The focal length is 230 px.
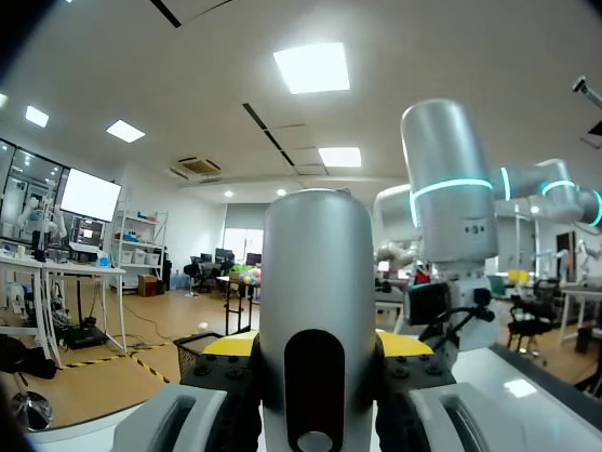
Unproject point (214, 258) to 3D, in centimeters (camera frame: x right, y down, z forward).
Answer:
(-226.5, 83.4, 563.5)

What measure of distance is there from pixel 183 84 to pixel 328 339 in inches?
107.74

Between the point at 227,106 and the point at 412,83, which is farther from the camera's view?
the point at 227,106

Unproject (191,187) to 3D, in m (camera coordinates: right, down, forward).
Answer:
(-2.564, -0.909, 4.886)

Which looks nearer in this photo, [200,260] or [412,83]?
[412,83]

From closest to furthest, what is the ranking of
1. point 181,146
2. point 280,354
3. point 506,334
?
1. point 280,354
2. point 506,334
3. point 181,146

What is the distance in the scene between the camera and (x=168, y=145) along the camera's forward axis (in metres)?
3.180

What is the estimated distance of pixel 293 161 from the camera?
3770mm

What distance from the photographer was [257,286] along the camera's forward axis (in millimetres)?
2127

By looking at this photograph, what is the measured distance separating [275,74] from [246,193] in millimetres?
3565

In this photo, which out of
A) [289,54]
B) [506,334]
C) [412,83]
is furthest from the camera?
[506,334]

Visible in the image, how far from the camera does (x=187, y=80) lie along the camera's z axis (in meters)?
1.835

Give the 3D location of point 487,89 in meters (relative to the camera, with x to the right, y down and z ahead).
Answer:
(1.744, -1.373, 1.342)

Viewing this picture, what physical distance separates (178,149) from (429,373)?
13.635ft

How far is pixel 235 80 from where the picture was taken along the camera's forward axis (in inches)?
75.43

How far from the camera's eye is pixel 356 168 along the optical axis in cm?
375.6

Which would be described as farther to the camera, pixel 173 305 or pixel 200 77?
pixel 173 305

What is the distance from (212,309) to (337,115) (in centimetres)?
358.3

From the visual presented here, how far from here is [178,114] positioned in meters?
2.400

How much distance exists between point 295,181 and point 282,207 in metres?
4.447

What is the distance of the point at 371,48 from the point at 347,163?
89.66 inches

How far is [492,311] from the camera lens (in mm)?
142

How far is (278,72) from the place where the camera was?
1.821 m
